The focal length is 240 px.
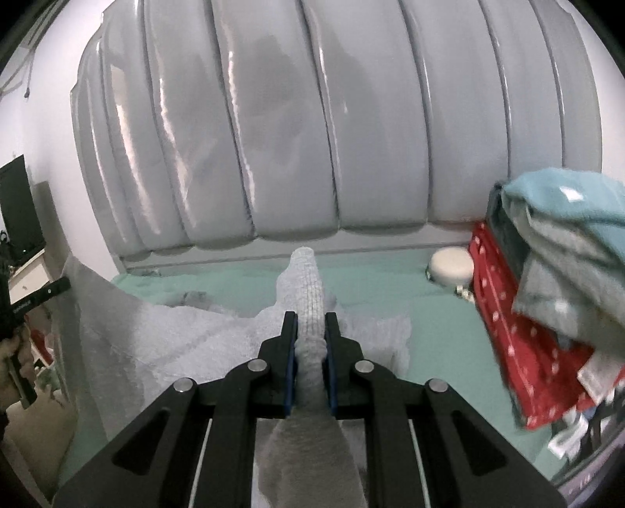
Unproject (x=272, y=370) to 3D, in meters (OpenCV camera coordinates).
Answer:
(-0.012, 0.039, 0.079)

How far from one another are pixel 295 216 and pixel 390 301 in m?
0.224

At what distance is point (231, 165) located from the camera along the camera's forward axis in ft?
1.341

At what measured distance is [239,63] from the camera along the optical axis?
30.8 cm

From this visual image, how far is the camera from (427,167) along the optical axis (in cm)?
34.4

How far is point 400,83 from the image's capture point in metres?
0.286

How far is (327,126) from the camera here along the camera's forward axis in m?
0.350

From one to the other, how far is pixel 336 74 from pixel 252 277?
0.424 m

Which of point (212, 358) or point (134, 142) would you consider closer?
point (212, 358)

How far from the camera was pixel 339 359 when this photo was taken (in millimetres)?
84

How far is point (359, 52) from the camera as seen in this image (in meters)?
0.273

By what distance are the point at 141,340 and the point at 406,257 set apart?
449 mm

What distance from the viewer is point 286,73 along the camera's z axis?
312 mm

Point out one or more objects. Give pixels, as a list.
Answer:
- red white-dotted box (527, 352)
- light-blue towel (566, 203)
- ribbed cuff (309, 281)

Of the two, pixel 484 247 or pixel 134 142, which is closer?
pixel 484 247

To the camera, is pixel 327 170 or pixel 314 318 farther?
pixel 327 170

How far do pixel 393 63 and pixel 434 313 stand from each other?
404mm

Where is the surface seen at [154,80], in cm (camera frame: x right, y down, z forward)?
(-32.2, -37.4, 32.7)
